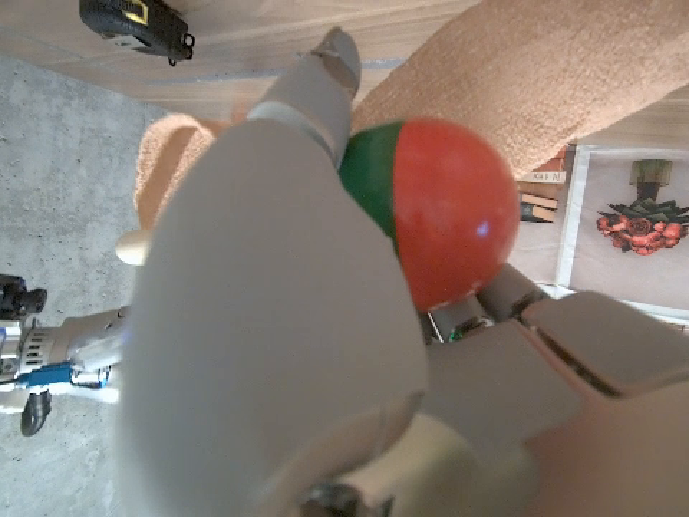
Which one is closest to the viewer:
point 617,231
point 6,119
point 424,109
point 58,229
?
point 424,109

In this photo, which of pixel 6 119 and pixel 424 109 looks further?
pixel 6 119

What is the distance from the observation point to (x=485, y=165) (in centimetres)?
9.1

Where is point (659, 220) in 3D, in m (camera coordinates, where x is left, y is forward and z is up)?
(-0.408, 0.378, 0.045)

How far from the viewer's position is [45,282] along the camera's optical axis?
0.737 metres

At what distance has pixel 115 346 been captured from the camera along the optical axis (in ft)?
0.801

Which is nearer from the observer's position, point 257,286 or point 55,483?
point 257,286

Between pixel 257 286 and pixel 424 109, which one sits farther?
pixel 424 109

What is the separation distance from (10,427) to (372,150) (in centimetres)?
103.3

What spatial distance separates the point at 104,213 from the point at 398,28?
812 mm

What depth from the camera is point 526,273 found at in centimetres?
47.4

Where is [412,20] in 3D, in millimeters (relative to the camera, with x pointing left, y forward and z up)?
(-50, 231, 158)

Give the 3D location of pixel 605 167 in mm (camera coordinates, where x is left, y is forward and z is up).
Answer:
(-361, 413, 116)

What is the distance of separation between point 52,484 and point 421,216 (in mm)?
1149

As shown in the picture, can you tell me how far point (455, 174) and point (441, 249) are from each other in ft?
0.065

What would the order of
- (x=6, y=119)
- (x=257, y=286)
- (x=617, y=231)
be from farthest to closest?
(x=6, y=119), (x=617, y=231), (x=257, y=286)

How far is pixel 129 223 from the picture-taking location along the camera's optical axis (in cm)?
84.2

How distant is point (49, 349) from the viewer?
264 mm

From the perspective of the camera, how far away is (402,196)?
0.283 ft

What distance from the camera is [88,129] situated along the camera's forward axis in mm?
744

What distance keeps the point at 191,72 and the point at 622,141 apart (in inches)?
23.17

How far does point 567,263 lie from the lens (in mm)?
441

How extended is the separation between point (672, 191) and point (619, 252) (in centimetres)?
8.7
